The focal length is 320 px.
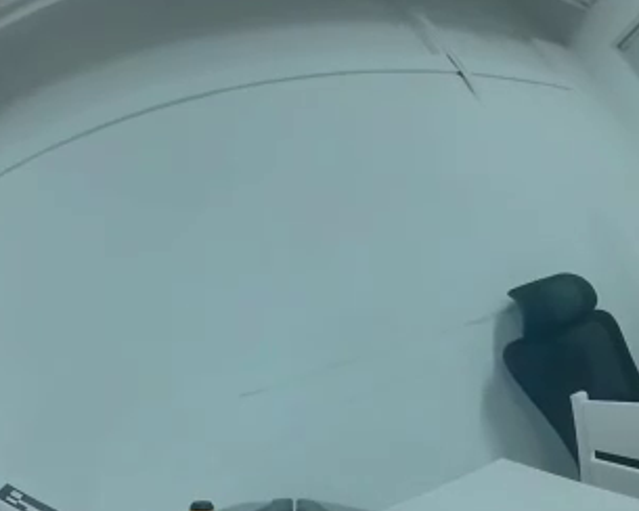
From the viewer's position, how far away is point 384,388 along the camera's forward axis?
2.677ft

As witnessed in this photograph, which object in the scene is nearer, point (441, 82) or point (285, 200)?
point (285, 200)

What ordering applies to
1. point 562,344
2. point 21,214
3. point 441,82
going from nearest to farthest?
point 562,344, point 21,214, point 441,82

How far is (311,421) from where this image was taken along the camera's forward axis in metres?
0.76

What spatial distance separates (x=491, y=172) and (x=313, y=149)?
2.257 ft

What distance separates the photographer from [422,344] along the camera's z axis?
88.2cm

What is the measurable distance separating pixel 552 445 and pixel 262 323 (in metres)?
1.04

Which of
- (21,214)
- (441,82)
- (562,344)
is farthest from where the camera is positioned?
(441,82)

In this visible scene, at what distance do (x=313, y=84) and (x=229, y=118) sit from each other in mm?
364

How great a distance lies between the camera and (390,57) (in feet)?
4.60

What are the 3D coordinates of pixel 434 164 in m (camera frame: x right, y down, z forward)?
(0.418, -0.344, 1.162)

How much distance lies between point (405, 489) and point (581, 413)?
0.51 m

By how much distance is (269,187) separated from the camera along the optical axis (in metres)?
1.03

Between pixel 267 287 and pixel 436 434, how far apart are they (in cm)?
65.3

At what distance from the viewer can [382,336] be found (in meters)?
0.88

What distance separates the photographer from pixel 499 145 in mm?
1270

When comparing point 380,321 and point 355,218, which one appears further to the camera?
point 355,218

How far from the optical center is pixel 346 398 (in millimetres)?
791

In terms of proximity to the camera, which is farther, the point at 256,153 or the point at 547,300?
the point at 256,153

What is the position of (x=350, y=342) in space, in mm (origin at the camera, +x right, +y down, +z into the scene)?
(90, 240, 857)

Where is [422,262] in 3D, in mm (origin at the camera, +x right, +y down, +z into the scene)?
(323, 16, 990)

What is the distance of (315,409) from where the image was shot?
77.0 cm

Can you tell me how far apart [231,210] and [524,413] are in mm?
1139
